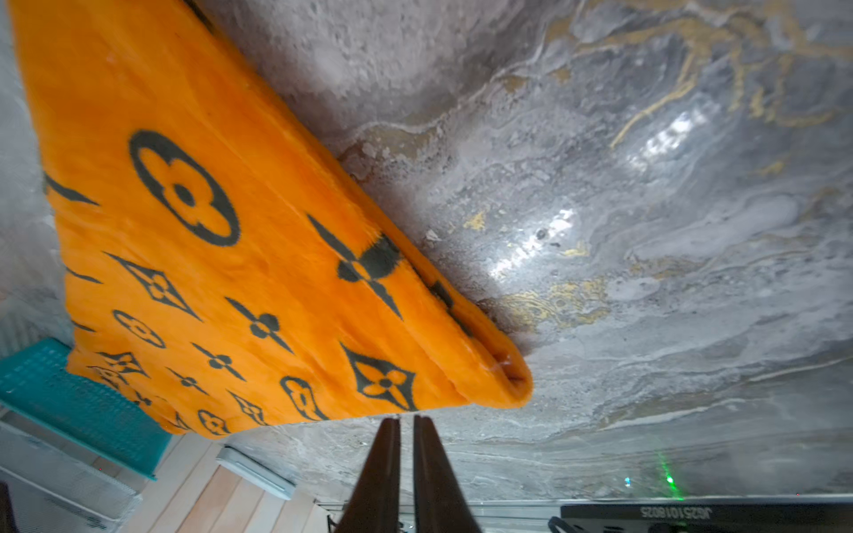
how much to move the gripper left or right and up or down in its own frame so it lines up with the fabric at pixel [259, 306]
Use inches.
Left by 4.0 in, down by 0.9 in.
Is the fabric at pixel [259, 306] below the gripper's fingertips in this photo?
No.
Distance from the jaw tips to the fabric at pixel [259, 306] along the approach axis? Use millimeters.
101 mm.
